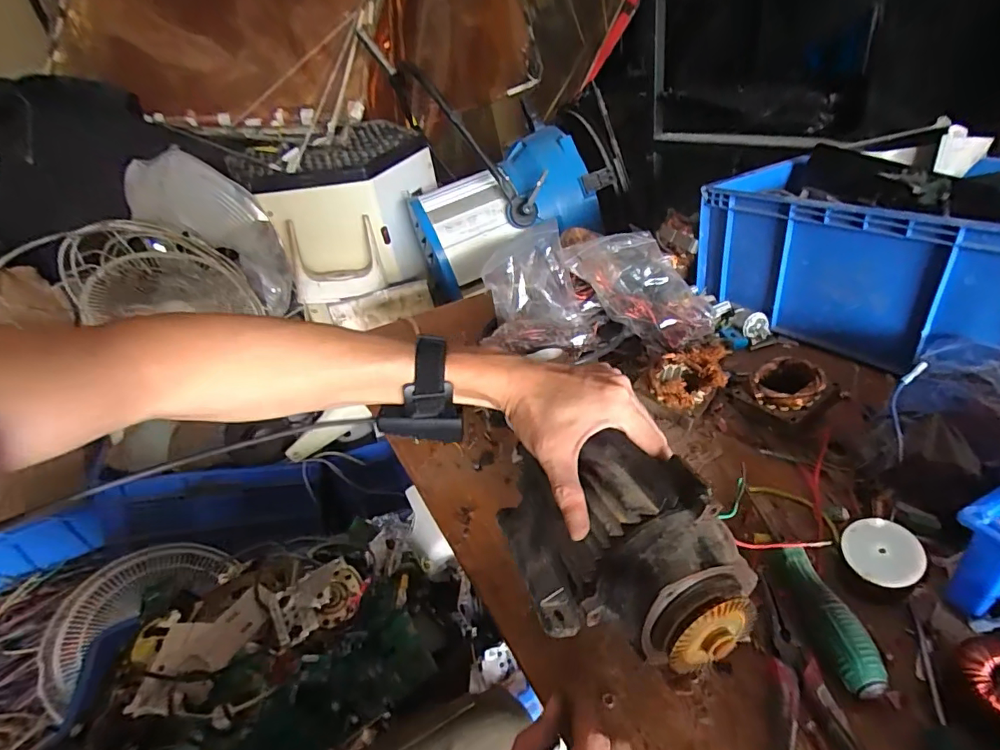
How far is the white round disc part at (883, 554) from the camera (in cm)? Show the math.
Opposite edges: (841, 554), (926, 554)
Real size: about 6.2 cm
Size in pixels = 926 - 841 = 85 px
Focal length: about 490 px
Distance from the camera = focal length * real size / size in pixels = 490 * 6.2 / 85 = 35.7 cm
